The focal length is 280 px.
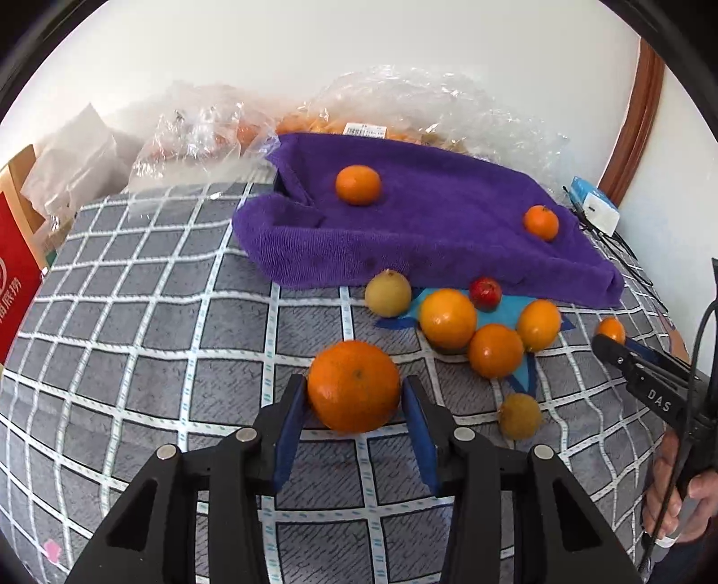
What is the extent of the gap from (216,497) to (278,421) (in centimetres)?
3.6

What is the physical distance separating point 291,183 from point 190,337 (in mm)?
135

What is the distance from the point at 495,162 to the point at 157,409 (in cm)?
46.4

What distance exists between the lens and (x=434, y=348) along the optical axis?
15.1cm

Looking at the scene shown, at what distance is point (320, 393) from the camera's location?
0.340 feet

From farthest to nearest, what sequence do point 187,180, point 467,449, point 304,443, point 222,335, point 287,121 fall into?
point 287,121 → point 187,180 → point 222,335 → point 304,443 → point 467,449

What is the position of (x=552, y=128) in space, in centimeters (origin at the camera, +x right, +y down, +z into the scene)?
(33.4, -31.0, 29.7)

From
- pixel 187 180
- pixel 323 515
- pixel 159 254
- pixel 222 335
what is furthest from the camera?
pixel 187 180

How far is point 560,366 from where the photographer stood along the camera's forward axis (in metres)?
0.16

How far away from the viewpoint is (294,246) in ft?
0.47

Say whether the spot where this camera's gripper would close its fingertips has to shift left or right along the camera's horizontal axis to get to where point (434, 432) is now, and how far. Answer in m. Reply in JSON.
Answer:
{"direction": "right", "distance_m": 0.025}

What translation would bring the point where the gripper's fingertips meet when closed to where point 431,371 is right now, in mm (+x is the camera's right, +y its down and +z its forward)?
(41, -3, 11)

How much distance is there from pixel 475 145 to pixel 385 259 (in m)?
0.32

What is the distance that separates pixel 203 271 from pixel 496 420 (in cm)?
20.3

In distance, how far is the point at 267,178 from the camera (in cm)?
24.5

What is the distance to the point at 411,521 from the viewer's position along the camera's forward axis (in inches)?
3.59

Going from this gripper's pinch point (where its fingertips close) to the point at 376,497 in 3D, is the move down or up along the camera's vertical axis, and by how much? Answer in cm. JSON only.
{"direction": "down", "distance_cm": 4.4}

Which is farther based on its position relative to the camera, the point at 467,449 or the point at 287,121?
the point at 287,121

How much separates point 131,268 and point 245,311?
0.376 ft

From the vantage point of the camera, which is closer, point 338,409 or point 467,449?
point 467,449

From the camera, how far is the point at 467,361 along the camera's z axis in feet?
0.49

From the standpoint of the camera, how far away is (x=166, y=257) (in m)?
0.17

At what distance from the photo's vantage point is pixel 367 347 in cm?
11.7

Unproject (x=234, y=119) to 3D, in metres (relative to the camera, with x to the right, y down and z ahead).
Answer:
(-0.141, -0.227, 0.245)

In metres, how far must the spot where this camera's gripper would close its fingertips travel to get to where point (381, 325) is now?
0.04

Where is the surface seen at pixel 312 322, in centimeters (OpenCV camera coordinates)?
(-2.4, 0.6, 15.4)

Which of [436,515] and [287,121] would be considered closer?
[436,515]
